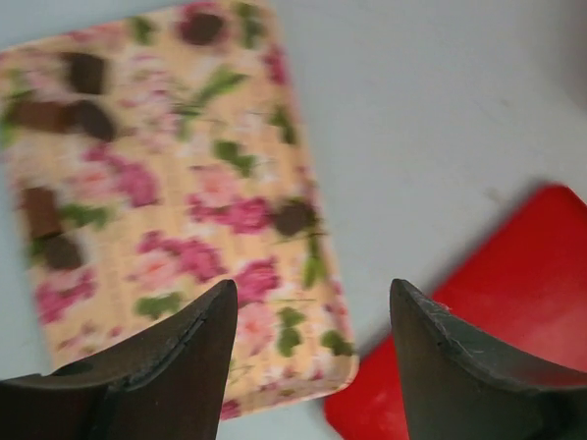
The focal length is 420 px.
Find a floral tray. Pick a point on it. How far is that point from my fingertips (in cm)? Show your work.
Where the fingertips would meet: at (311, 286), depth ≈ 14.9 cm
Floral tray: at (185, 193), depth ≈ 31.5 cm
Forward = object depth − fingertip depth = 31.5 − 14.9 = 16.6 cm
Right of the fingertips ≈ -9.7 cm
Down from the fingertips ≈ -4.9 cm
Straight-line distance = √(forward² + right² + down²) = √(16.6² + (-9.7)² + (-4.9)²) = 19.8 cm
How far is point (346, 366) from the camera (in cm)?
31.0
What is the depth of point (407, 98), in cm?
31.8
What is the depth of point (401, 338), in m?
0.12
